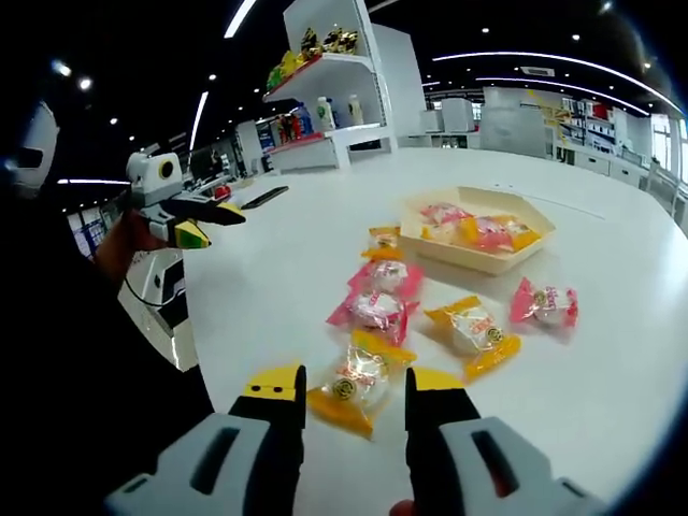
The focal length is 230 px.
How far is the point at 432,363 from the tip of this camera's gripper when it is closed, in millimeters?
50

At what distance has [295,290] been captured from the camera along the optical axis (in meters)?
0.247

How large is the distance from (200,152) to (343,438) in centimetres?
753.8

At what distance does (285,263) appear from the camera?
0.305 meters

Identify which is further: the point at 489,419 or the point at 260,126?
the point at 260,126

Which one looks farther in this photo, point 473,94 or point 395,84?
point 473,94

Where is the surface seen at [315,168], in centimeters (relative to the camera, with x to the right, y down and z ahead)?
(-19.5, -45.9, 107.9)

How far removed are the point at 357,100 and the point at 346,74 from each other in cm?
17.4

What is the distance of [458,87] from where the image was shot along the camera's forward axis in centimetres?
425.1

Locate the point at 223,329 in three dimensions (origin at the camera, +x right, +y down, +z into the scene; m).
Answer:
(-0.144, 0.078, 0.210)

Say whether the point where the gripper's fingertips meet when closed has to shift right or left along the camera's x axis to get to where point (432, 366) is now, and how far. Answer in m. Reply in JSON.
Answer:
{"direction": "right", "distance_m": 0.044}

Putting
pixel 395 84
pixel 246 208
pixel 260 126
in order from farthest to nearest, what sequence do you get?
pixel 260 126 → pixel 395 84 → pixel 246 208

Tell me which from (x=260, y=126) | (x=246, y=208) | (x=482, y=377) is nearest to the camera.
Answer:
(x=482, y=377)

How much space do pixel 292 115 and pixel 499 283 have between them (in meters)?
1.316

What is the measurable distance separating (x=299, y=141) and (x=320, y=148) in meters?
0.125

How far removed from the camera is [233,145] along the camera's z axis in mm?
5596

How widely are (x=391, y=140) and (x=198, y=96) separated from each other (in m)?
4.598

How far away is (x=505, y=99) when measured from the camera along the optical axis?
4.031 meters

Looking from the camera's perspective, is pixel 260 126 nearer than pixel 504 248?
No

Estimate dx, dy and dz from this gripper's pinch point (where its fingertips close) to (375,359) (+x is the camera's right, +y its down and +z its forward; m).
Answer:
(0.003, 0.010, 0.007)

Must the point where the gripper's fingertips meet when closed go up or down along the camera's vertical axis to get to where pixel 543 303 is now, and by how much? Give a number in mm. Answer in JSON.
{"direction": "up", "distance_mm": 19}

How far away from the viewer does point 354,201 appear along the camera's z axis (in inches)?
18.57

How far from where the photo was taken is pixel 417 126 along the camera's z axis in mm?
2709

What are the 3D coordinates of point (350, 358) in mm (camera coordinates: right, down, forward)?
(-2, 65, 138)

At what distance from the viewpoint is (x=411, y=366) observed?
144mm

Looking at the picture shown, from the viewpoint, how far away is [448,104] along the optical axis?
6.212 ft

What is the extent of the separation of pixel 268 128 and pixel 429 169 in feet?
23.437
